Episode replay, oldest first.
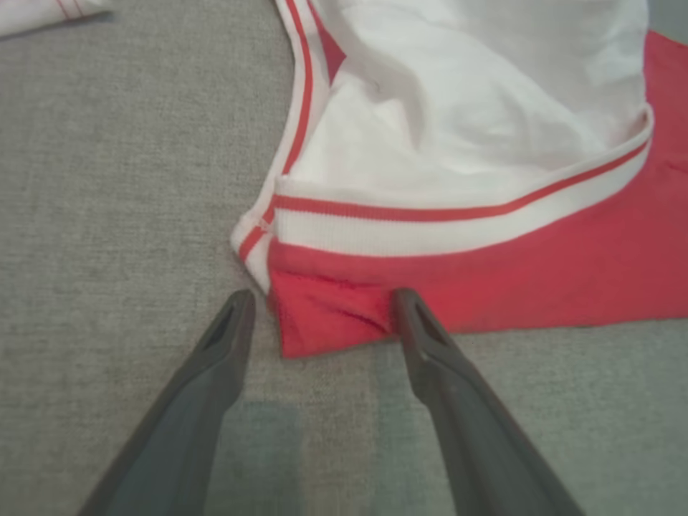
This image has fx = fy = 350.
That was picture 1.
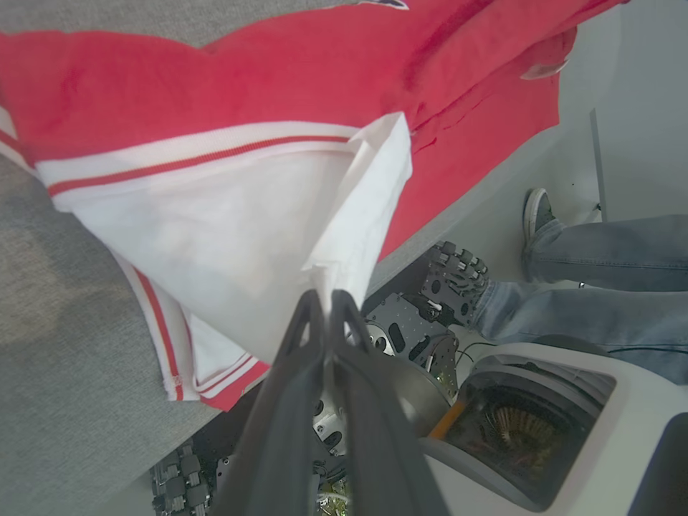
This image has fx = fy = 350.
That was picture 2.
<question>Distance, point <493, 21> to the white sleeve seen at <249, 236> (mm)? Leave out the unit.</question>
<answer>224</answer>
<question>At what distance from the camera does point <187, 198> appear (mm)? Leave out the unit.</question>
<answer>141</answer>
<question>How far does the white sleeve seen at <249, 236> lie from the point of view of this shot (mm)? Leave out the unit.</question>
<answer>152</answer>
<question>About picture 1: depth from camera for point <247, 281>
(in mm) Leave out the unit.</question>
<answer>108</answer>
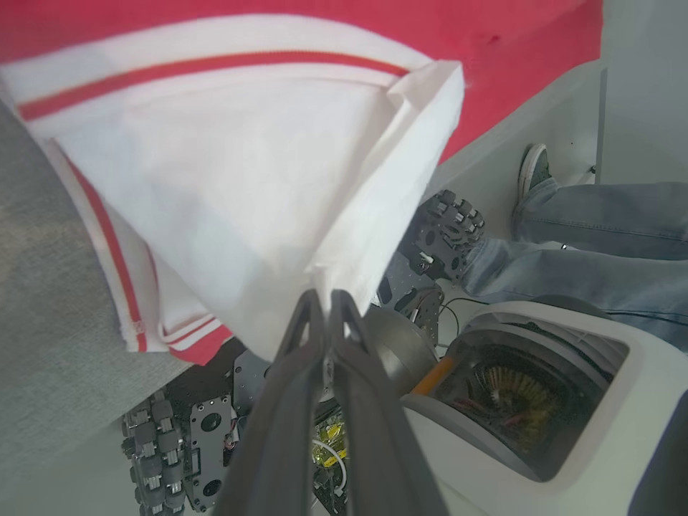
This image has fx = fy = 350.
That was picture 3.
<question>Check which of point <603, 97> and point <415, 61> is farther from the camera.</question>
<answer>point <603, 97></answer>
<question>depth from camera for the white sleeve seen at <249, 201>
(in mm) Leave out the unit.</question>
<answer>132</answer>
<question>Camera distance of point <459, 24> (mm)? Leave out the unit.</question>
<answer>198</answer>
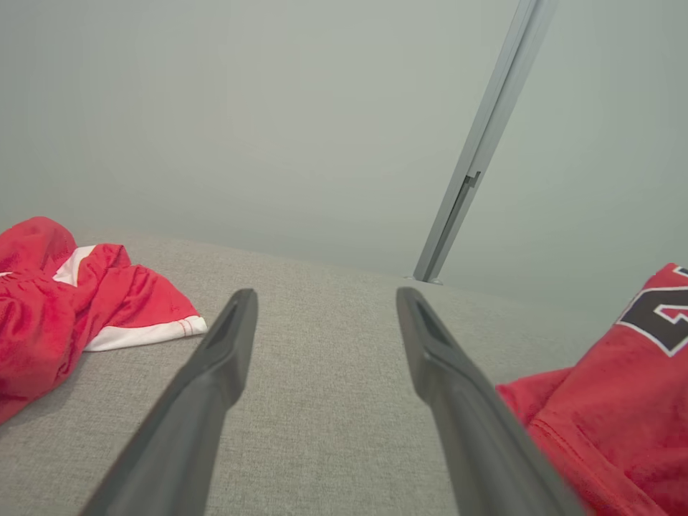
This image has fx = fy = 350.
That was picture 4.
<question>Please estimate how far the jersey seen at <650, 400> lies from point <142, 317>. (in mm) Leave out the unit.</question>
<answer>358</answer>
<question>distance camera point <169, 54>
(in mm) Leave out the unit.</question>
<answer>588</answer>
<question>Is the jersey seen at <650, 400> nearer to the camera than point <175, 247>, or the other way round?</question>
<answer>jersey seen at <650, 400></answer>
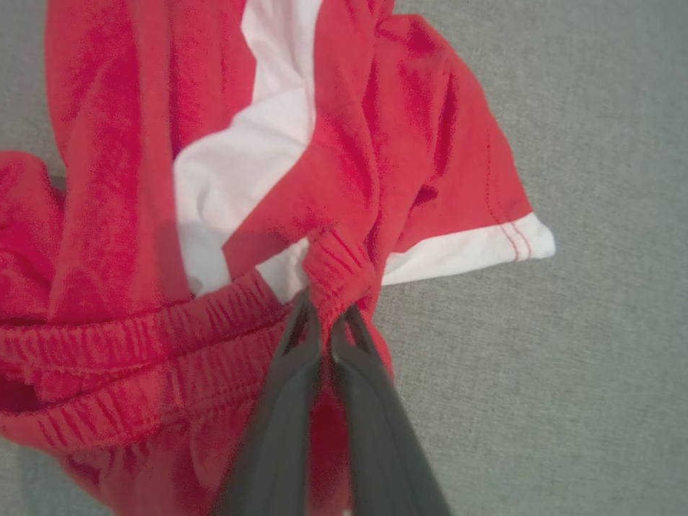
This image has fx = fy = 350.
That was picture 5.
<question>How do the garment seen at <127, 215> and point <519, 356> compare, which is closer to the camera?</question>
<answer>garment seen at <127, 215></answer>
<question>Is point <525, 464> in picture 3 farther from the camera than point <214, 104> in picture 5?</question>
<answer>yep</answer>
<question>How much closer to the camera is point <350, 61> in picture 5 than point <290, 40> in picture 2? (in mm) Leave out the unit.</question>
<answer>49</answer>
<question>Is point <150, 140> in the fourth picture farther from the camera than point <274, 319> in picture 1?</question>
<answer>yep</answer>
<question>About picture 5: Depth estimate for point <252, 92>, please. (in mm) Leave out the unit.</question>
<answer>128</answer>
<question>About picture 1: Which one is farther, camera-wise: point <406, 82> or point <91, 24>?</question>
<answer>point <91, 24></answer>
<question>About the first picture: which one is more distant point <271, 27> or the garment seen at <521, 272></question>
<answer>point <271, 27></answer>
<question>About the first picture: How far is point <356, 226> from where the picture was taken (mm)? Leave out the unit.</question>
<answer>93</answer>
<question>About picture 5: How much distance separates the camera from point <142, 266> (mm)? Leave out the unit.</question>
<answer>118</answer>
